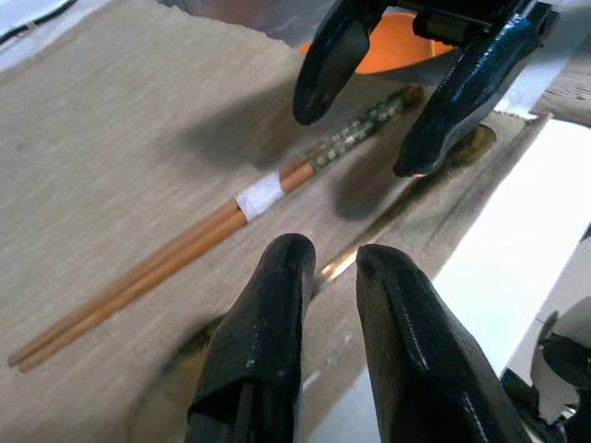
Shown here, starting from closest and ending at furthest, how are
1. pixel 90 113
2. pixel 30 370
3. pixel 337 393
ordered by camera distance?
pixel 337 393 < pixel 30 370 < pixel 90 113

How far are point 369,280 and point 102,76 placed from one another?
0.289m

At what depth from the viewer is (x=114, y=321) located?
0.511 feet

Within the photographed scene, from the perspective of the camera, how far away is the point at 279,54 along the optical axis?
257 mm

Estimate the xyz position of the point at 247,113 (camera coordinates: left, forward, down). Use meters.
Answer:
(0.030, 0.225, -0.068)

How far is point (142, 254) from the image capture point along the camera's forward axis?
176 millimetres

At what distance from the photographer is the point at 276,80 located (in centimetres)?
23.9

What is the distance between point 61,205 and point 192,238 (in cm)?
9.3

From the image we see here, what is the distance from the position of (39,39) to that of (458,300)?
430mm

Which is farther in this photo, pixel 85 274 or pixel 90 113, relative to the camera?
pixel 90 113

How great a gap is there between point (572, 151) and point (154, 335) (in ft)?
0.675

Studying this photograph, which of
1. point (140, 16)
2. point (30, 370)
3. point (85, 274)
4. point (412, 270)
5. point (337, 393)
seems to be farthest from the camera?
point (140, 16)

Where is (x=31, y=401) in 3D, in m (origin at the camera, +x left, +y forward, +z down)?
(0.101, 0.142, 0.067)

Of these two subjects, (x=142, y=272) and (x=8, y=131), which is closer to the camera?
(x=142, y=272)

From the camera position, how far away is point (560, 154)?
0.574 feet

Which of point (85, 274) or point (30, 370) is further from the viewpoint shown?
point (85, 274)

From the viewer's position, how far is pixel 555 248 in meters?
0.151

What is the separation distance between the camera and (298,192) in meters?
0.178

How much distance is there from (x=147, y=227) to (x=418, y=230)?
130mm

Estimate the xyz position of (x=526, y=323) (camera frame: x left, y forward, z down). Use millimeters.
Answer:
(-85, 137, 36)

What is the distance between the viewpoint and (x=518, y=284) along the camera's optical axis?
145 mm

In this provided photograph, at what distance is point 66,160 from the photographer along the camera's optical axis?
0.761 feet

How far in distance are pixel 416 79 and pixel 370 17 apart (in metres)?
0.056
